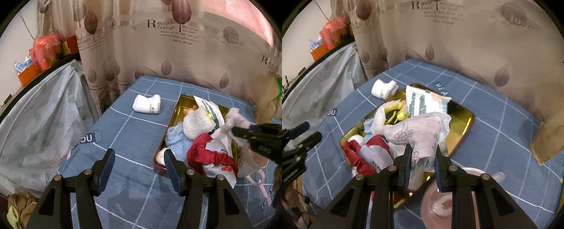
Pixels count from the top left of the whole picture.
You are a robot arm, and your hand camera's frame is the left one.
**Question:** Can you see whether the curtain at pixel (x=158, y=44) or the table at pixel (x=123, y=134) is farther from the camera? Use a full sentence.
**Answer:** Of the curtain at pixel (x=158, y=44) and the table at pixel (x=123, y=134), the more distant from the viewpoint is the curtain.

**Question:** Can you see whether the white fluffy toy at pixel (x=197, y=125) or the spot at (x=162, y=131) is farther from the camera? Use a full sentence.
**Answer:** Of the white fluffy toy at pixel (x=197, y=125) and the spot at (x=162, y=131), the more distant from the viewpoint is the spot at (x=162, y=131).

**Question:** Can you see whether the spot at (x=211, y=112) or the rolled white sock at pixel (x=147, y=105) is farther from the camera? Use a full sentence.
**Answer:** Of the spot at (x=211, y=112) and the rolled white sock at pixel (x=147, y=105), the more distant from the viewpoint is the rolled white sock at pixel (x=147, y=105).

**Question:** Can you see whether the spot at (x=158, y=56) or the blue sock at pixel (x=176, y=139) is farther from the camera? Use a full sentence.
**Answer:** Of the spot at (x=158, y=56) and the blue sock at pixel (x=176, y=139), the more distant from the viewpoint is the spot at (x=158, y=56).

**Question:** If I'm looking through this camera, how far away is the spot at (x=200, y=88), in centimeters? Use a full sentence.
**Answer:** Relative to the camera, the spot at (x=200, y=88) sits at a depth of 41.4 cm.

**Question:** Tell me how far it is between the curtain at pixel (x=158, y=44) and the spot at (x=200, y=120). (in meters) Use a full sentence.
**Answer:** The distance from the curtain at pixel (x=158, y=44) to the spot at (x=200, y=120) is 0.379 m.

